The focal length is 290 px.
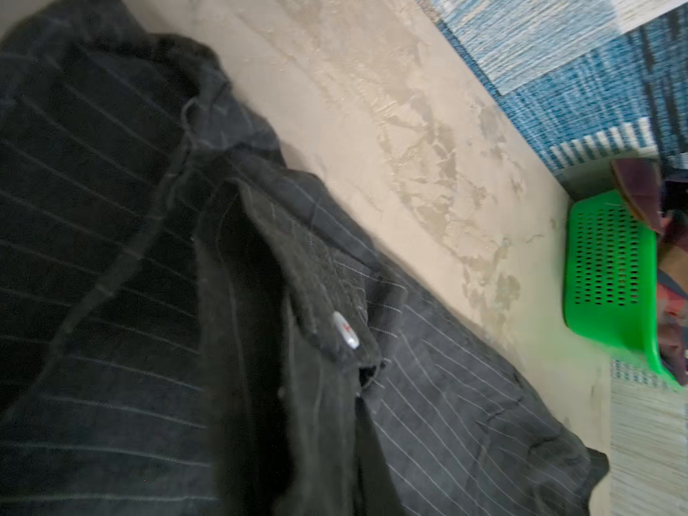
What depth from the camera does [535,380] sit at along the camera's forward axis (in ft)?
1.193

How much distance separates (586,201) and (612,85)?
0.175m

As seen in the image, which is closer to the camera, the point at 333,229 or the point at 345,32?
the point at 333,229

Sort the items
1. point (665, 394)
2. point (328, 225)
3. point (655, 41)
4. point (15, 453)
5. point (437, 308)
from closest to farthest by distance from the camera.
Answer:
point (15, 453) → point (328, 225) → point (437, 308) → point (655, 41) → point (665, 394)

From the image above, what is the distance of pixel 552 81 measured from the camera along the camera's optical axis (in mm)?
326

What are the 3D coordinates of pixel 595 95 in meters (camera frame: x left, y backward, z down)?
(-0.300, -0.334, -0.181)

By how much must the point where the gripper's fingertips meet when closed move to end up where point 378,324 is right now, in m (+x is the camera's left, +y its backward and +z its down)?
(-0.020, -0.080, -0.011)

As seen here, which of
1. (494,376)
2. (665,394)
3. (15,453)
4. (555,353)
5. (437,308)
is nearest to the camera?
(15,453)

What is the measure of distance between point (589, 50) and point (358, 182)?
0.300m

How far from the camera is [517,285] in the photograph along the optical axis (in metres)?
0.341

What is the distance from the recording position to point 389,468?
0.191 metres

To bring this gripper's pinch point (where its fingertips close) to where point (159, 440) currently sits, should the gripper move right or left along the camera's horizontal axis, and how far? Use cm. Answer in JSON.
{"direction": "left", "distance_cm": 6.6}

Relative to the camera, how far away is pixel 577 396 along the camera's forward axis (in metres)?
0.460

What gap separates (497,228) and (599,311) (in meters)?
0.214

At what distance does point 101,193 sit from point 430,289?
21.4cm

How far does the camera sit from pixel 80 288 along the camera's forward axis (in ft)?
0.311

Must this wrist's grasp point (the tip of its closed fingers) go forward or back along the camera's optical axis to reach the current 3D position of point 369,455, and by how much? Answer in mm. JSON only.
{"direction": "back", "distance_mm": 26}

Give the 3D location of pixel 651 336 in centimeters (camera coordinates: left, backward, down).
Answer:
(-35.6, -33.2, 8.5)

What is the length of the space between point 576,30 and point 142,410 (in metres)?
0.427

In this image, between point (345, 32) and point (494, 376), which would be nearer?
point (345, 32)

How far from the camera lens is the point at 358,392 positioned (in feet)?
0.282

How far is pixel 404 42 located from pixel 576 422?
22.21 inches

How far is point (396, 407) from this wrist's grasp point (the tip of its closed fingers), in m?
0.115

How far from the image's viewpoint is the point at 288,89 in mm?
166

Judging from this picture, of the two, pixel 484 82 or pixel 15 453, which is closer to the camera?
pixel 15 453

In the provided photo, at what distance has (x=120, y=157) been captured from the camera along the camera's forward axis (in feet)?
0.326

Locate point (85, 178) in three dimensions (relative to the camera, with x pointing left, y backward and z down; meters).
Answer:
(0.084, -0.094, -0.024)
